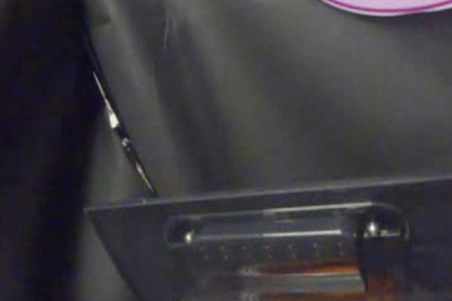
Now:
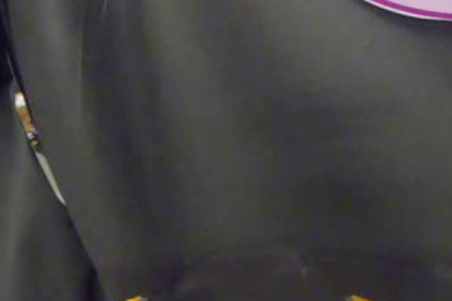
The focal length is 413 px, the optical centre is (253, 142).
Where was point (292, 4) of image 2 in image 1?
[301, 20]
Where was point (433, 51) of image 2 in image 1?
[400, 35]
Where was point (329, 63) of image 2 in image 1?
[333, 54]
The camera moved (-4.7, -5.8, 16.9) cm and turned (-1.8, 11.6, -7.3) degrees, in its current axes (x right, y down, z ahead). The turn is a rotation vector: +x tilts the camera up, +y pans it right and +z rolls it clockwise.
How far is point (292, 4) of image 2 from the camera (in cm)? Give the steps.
Match in image 1: (301, 20)
Lens distortion: too large to triangulate
Estimated depth ≈ 30.1 cm
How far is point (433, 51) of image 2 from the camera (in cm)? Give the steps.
Match in image 1: (400, 35)
Lens distortion: too large to triangulate
Estimated depth ≈ 29.7 cm
